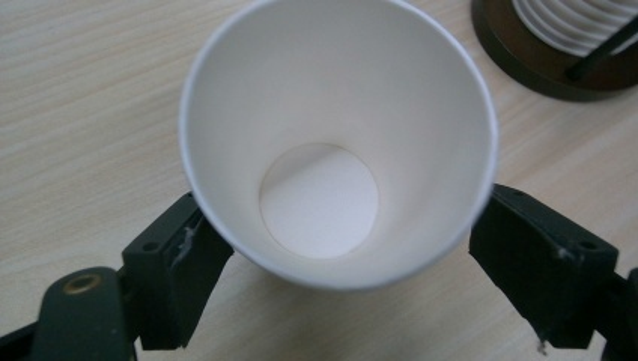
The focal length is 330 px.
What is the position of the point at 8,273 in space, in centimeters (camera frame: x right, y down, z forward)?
(-12.6, 3.7, 13.1)

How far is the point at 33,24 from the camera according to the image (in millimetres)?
168

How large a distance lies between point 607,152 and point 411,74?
137mm

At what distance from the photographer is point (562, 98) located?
175 mm

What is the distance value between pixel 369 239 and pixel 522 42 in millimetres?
135

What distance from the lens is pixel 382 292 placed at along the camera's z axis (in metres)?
0.140

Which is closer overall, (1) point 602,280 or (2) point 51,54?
(1) point 602,280

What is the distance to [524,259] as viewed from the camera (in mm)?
74

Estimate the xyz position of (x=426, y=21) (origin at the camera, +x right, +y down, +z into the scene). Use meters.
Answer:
(0.030, -0.045, 0.092)

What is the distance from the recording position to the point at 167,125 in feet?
0.513

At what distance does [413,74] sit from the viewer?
0.347 feet

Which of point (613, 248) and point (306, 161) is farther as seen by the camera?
point (306, 161)

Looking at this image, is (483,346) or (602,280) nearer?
(602,280)

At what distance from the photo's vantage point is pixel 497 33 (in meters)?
0.174

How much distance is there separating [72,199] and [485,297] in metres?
0.186

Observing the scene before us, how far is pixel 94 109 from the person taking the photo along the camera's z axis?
15.6cm

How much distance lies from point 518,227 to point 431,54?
55mm
